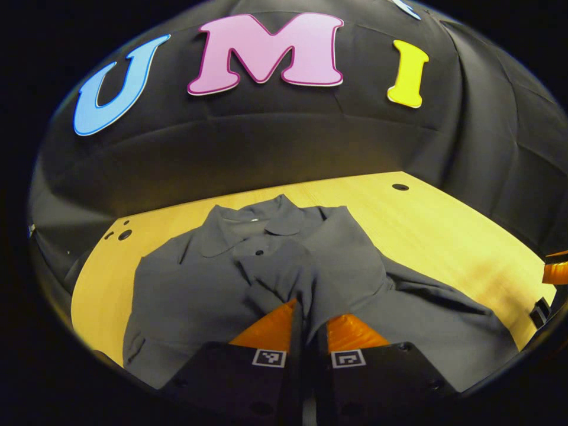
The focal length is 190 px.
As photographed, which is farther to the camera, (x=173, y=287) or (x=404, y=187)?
(x=404, y=187)

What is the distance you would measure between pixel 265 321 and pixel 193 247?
28.6 centimetres

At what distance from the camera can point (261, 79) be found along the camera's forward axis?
0.32 metres

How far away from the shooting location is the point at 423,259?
0.25m

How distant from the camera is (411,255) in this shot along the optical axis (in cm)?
26.6

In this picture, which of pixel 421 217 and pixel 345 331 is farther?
pixel 421 217

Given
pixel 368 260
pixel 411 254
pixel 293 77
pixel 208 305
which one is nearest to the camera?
pixel 208 305

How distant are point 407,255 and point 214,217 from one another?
40.2 centimetres

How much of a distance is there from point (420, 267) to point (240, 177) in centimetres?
49.4

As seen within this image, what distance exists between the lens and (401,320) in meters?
0.14

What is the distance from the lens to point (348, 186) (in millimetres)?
524

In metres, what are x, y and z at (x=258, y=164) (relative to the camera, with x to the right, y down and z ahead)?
(-0.072, -0.149, 0.494)

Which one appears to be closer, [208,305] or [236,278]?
[208,305]

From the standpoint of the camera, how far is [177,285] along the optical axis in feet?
0.80

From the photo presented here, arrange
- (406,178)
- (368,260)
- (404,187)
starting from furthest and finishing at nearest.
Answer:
1. (406,178)
2. (404,187)
3. (368,260)

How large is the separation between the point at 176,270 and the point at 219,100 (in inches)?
15.69

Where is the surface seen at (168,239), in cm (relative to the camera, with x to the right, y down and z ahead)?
(-28.0, 6.8, 39.1)

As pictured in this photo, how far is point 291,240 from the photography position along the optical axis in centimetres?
30.6

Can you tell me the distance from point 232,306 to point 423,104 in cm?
73.4

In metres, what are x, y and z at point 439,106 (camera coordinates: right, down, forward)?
(0.502, -0.420, 0.371)

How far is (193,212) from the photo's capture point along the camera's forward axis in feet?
1.60

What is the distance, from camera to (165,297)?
217 mm

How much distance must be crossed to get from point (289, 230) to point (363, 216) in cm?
16.8
